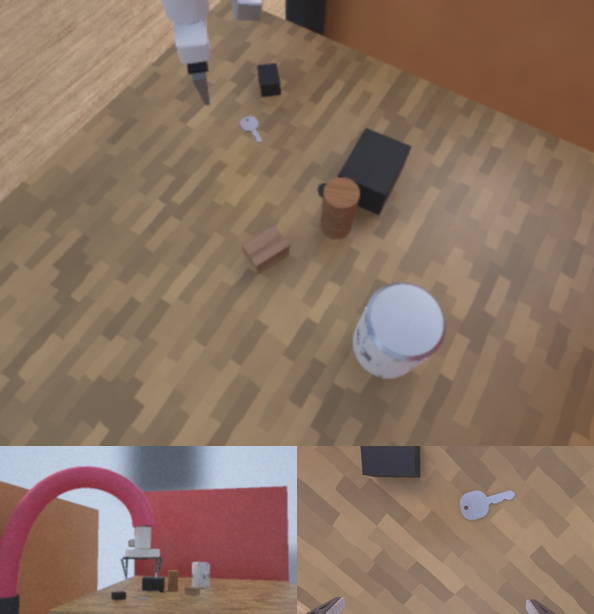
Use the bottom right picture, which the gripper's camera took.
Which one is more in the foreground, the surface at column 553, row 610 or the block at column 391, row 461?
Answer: the block at column 391, row 461
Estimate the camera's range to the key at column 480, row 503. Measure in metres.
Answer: about 0.171 m
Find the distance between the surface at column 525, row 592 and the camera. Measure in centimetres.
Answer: about 19.0 cm
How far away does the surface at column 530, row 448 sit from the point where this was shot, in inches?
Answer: about 6.4 in
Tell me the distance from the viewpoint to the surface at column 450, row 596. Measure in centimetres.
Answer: about 19.5 cm
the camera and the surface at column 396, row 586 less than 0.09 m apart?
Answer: no
